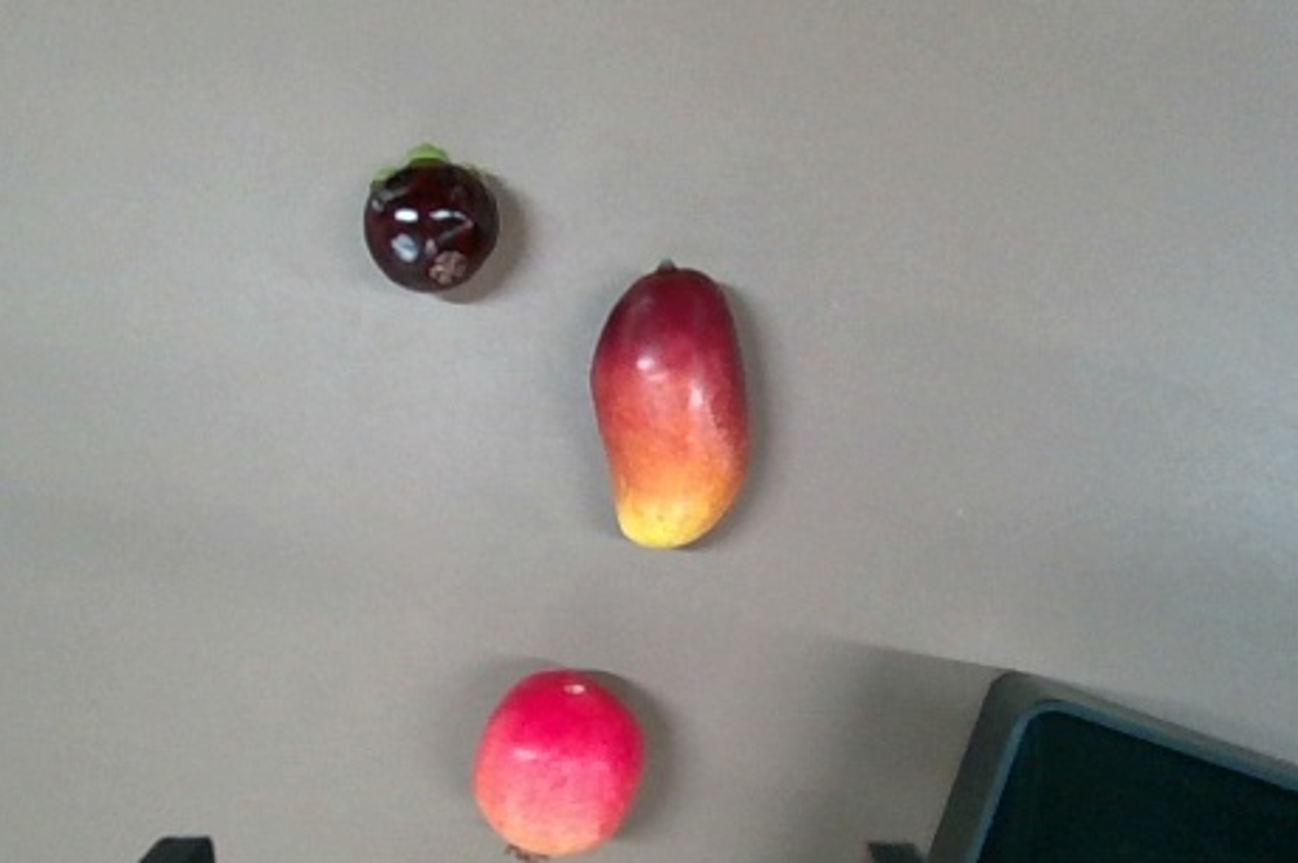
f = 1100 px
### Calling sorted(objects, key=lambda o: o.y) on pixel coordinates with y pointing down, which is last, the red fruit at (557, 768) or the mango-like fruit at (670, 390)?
the red fruit

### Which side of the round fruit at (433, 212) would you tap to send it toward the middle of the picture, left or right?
left

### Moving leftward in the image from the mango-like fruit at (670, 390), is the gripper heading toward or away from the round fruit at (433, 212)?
toward

